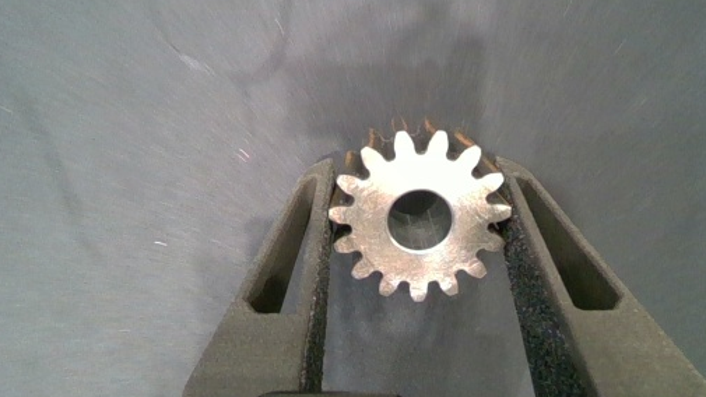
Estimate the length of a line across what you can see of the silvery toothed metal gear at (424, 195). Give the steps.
Physical size: about 3.6 cm
Endpoints: (403, 281), (440, 130)
Apparent size = sqrt((440 - 403)^2 + (281 - 130)^2) = 155 px
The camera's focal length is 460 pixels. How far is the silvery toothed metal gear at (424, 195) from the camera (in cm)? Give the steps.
Depth = focal length * physical size / apparent size = 460 * 3.6 / 155 = 10.7 cm
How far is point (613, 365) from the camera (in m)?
0.066
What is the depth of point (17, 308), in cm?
16.0
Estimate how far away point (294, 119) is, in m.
0.138
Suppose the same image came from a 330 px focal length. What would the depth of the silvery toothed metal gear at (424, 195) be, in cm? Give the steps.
Depth = focal length * physical size / apparent size = 330 * 3.6 / 155 = 7.7 cm
